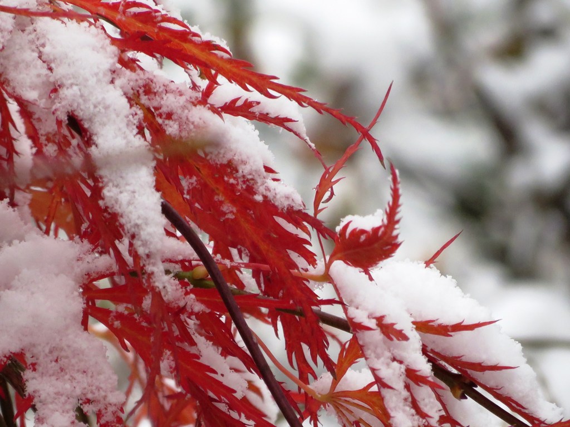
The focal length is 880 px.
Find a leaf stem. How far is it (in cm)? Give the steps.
Pixel: (286, 371)
Edges: (251, 332), (322, 400)
Size in the image = sqrt((322 - 251)^2 + (400 - 332)^2) = 98 px
Physical size: about 2.7 cm
Distance = focal length * physical size / size in the image = 880 * 2.7 / 98 = 24.2 cm
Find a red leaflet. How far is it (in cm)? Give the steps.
Pixel: (371, 239)
Edges: (348, 263), (399, 182)
Size in the image = sqrt((399 - 348)^2 + (263 - 182)^2) = 96 px
Physical size: about 2.3 cm
Distance = focal length * physical size / size in the image = 880 * 2.3 / 96 = 21.1 cm
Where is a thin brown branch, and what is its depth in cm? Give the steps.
Pixel: (438, 372)
Edges: (173, 275), (527, 426)
Size in the image = sqrt((527 - 173)^2 + (426 - 275)^2) = 385 px
Physical size: about 10.2 cm
Distance = focal length * physical size / size in the image = 880 * 10.2 / 385 = 23.3 cm
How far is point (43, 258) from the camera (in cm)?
23.6
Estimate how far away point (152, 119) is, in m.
0.230
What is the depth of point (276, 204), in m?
0.234
